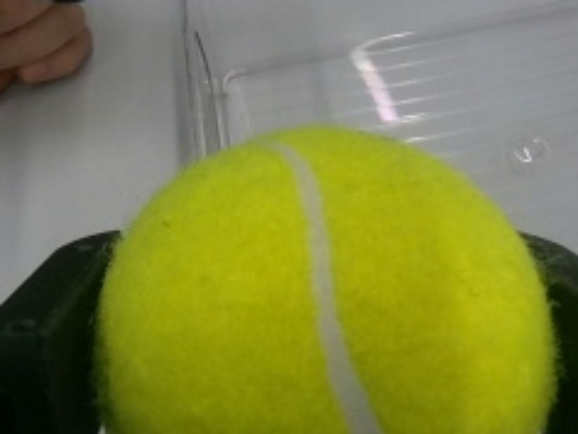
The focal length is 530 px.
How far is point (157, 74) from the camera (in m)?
0.269
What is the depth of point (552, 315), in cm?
8.2
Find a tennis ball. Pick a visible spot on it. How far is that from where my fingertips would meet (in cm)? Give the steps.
Where the fingertips would meet: pixel (308, 307), depth ≈ 11.2 cm
Tennis ball: pixel (326, 346), depth ≈ 6.5 cm
Forward = object depth − fingertip depth = 6.5 − 11.2 = -4.7 cm
Right of the fingertips ≈ -0.1 cm
Down from the fingertips ≈ 0.2 cm
Straight-line distance = √(forward² + right² + down²) = √((-4.7)² + (-0.1)² + 0.2²) = 4.7 cm
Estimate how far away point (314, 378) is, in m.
0.065
